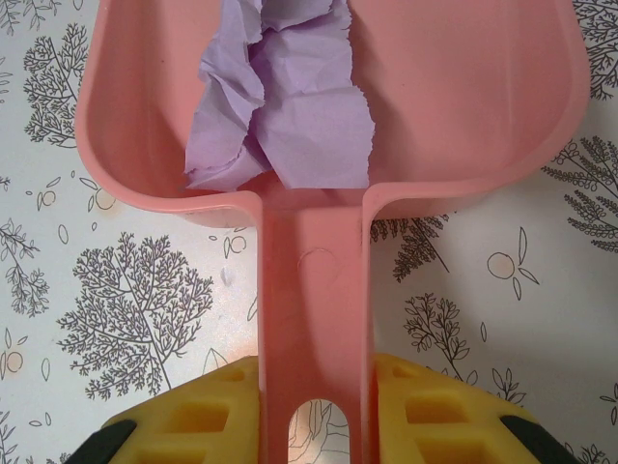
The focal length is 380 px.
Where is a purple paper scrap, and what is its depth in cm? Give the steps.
Position in the image: (280, 106)
Opposite edges: (203, 95), (362, 95)
Size in pixels = 362 - 203 = 159 px
True size ≈ 4.5 cm
Distance = focal length × true size / size in pixels = 380 × 4.5 / 159 = 10.8 cm
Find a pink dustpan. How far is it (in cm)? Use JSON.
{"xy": [463, 97], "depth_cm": 12.3}
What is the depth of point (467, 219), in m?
0.122
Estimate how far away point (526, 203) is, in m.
0.119
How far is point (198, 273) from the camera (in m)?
0.135
